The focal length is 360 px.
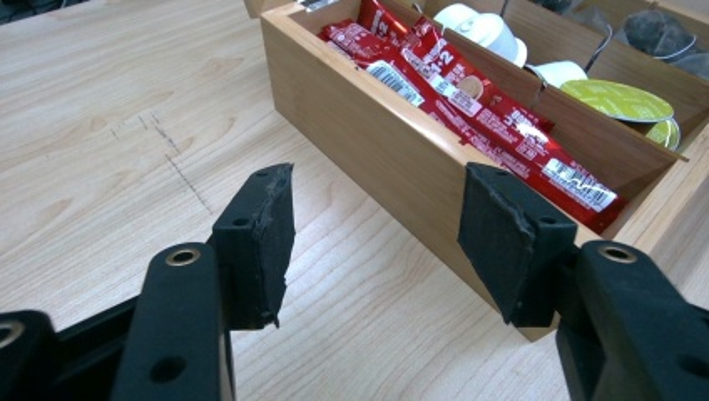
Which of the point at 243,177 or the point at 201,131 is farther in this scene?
the point at 201,131

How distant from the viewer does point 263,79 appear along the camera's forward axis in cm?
29.8

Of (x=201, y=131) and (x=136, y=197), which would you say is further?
(x=201, y=131)

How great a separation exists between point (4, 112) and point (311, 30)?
9.27 inches

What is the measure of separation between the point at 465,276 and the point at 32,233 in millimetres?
248

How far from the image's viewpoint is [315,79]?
0.689ft

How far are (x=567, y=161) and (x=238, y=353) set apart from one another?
191mm

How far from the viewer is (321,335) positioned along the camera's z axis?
18.1 centimetres

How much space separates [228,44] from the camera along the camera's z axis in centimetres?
32.6

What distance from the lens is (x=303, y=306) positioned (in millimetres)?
189

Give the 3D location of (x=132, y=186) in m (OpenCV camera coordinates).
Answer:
(-0.141, -0.009, 0.230)

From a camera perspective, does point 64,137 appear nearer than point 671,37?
No

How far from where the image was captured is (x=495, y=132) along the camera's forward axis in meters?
0.18

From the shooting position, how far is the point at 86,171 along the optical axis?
0.24 metres

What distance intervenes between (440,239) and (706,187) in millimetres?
204

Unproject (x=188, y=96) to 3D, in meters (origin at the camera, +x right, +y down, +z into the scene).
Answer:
(-0.130, -0.082, 0.283)

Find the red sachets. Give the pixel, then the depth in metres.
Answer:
[467,92], 0.199 metres

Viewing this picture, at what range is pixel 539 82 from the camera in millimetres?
190
